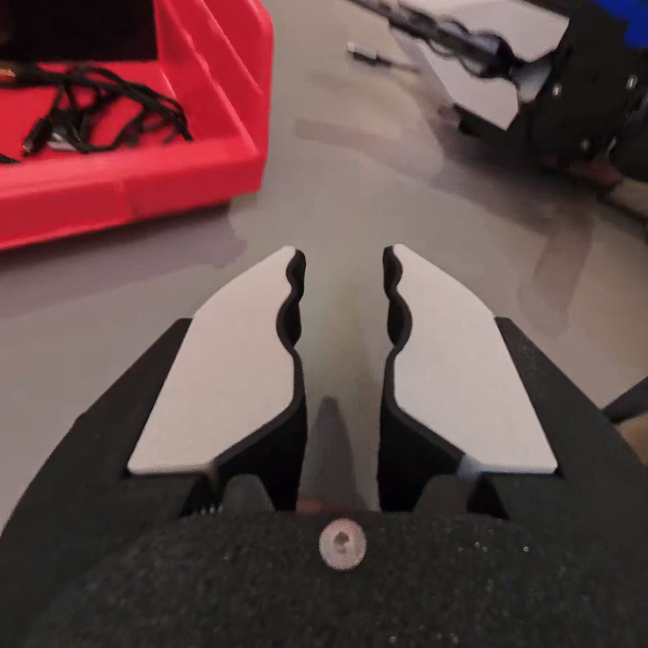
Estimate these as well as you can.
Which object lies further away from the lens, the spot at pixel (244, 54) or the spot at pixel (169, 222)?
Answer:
the spot at pixel (169, 222)
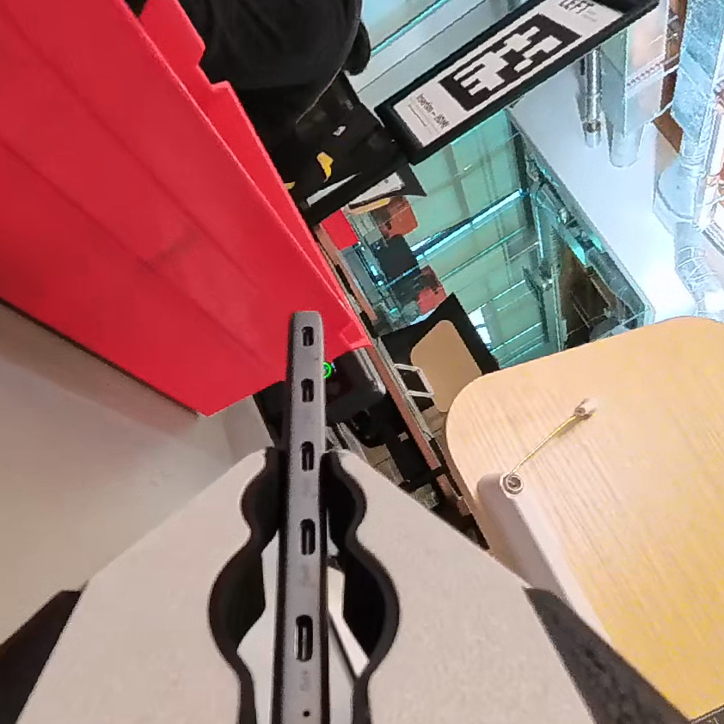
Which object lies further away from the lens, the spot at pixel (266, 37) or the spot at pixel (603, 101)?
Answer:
the spot at pixel (603, 101)
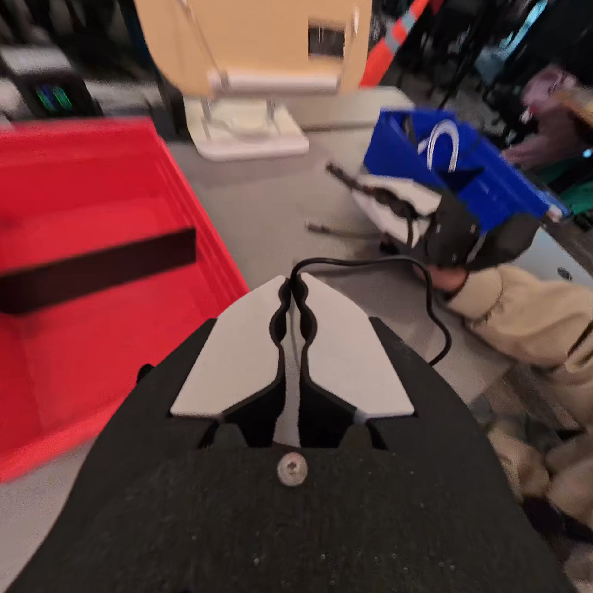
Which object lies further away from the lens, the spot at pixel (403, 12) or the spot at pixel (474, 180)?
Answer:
the spot at pixel (403, 12)
